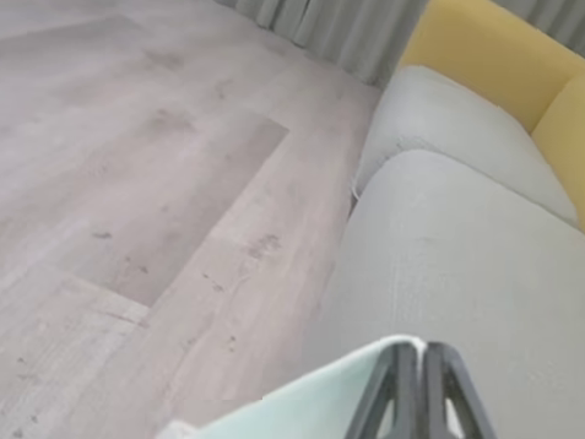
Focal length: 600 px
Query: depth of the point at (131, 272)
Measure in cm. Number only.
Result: 111.4
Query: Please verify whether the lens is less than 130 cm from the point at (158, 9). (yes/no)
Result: No
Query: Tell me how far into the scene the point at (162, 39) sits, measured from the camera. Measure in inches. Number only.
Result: 93.8
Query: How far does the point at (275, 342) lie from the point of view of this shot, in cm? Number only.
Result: 109.4
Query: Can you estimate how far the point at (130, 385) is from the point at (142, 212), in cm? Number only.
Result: 49.4
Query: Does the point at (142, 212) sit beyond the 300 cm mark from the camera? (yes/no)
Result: No
